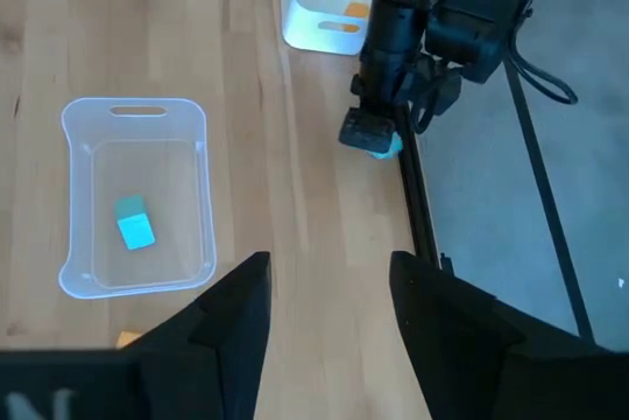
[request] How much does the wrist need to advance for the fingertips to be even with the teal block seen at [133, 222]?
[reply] I'd say 10.9 inches.
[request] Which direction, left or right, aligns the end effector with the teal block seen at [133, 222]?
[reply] Should be left.
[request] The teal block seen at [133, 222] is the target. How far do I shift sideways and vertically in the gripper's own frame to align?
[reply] Go 7.1 inches to the left and 4.0 inches down.
